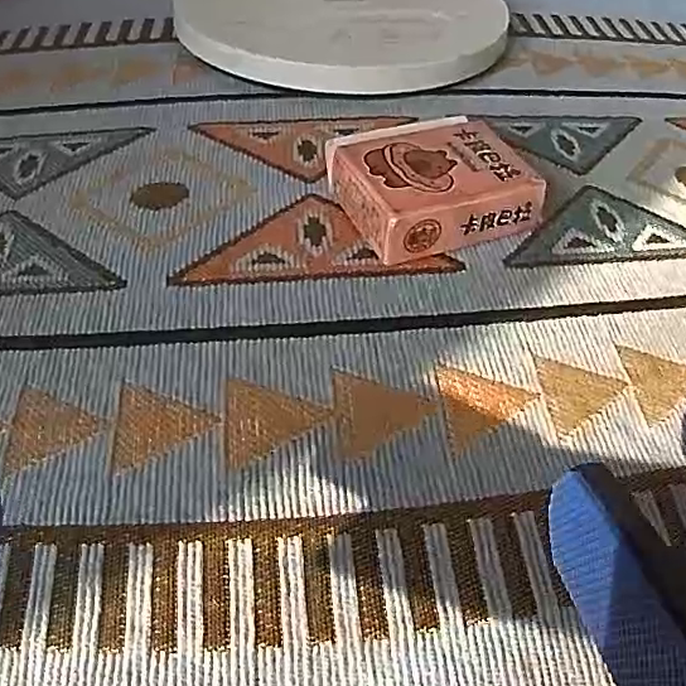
Prompt: is the pink box at <433, 186> thinner than 5 centimetres across
Response: no

Prompt: The lamp at <339, 23> to the pink box at <433, 186>, how far in cm?
Response: 12.7

Prompt: how far away is the lamp at <339, 23> from the camera in this shot
[cm]
Response: 32.1

